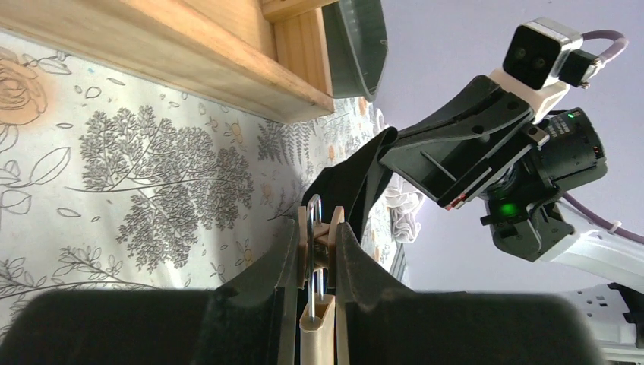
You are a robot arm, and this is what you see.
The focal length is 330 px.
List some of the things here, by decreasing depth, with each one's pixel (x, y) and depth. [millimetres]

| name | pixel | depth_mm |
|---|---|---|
| dark green container | [355, 32] | 652 |
| wooden box | [266, 58] | 200 |
| white cloth | [110, 179] | 153 |

